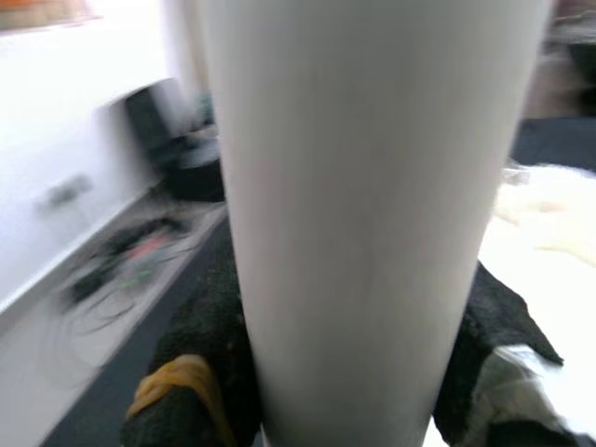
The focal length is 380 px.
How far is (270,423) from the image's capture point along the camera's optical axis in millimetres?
65

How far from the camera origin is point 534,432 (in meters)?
0.059

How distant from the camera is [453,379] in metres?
0.062

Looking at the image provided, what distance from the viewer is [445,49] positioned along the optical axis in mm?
47

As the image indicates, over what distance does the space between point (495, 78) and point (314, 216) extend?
0.101 feet

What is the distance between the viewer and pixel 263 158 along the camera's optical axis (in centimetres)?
5.4

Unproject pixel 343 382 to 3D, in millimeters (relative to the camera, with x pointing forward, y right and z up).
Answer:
(54, 7, -24)

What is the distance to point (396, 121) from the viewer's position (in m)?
0.051

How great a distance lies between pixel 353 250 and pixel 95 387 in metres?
0.248

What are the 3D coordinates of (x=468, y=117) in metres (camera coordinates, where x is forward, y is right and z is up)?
(0.051, 0.023, 0.013)

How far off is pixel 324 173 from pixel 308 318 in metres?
0.022

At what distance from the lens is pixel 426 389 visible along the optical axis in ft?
0.193

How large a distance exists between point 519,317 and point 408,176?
33 millimetres

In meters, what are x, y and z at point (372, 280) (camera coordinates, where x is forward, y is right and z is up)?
(0.056, 0.011, -0.010)

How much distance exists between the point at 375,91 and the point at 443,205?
0.062 feet

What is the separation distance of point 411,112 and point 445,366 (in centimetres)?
4.1

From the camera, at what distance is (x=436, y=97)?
0.049 meters

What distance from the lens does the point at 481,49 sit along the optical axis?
0.047 meters
